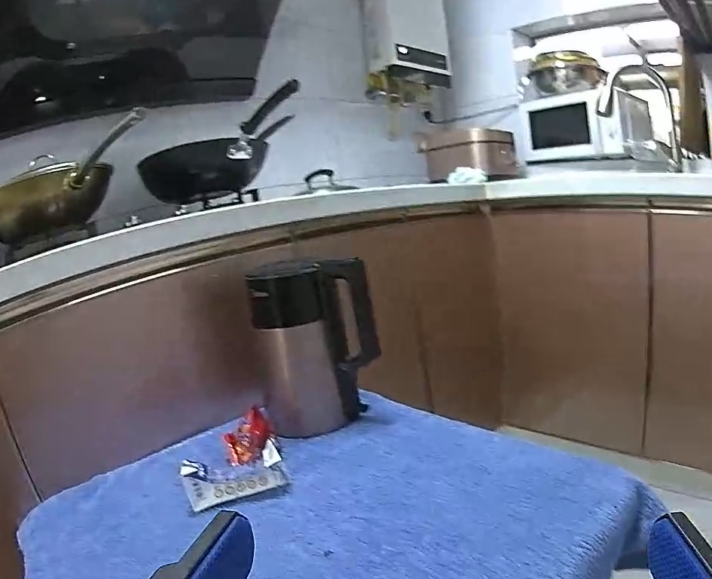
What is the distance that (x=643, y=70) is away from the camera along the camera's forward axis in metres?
1.115

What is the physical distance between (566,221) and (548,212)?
0.053m

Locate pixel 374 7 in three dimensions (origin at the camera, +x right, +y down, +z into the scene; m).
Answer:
(0.009, -1.083, 1.547)

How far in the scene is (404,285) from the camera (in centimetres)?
104.2

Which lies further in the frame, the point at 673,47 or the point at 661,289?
the point at 673,47

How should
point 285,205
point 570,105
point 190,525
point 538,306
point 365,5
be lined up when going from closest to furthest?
point 190,525, point 285,205, point 538,306, point 570,105, point 365,5

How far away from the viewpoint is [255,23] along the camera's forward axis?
1.142m

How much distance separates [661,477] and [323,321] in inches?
37.52

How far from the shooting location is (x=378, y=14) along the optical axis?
154.0 cm

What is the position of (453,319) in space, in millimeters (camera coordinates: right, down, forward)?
(243, 74, 1149)

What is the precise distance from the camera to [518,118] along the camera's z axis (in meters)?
1.647

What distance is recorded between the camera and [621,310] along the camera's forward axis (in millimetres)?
966

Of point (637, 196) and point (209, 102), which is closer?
point (637, 196)

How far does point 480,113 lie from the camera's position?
1.761 metres

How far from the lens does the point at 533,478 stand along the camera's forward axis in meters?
0.436

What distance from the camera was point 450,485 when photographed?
0.458 metres

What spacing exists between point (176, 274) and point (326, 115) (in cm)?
104.6

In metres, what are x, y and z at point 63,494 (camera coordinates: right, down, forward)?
(-0.461, 0.269, 0.552)

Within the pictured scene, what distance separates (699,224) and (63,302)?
3.839ft

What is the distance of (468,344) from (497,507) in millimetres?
804

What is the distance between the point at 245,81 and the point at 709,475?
1663mm

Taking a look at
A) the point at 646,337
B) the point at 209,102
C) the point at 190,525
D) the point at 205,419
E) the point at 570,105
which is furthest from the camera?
the point at 570,105

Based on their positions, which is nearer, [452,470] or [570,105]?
[452,470]
